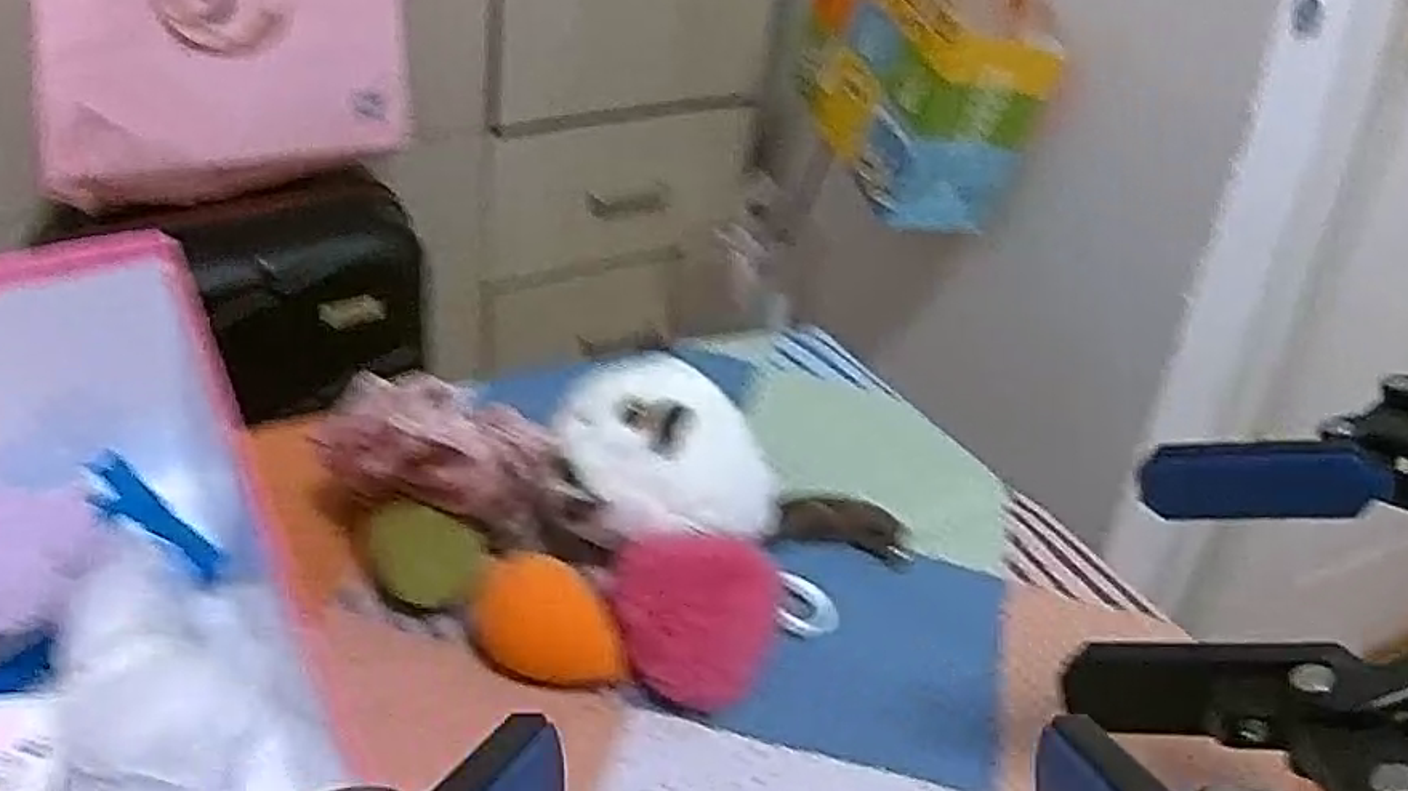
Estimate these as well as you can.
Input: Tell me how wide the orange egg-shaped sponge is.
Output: ~4.8 centimetres.
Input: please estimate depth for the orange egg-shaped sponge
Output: ~37.9 centimetres.
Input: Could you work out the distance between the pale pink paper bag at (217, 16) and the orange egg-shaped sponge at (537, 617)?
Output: ~72.5 centimetres.
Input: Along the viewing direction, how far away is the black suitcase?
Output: ~90.5 centimetres.
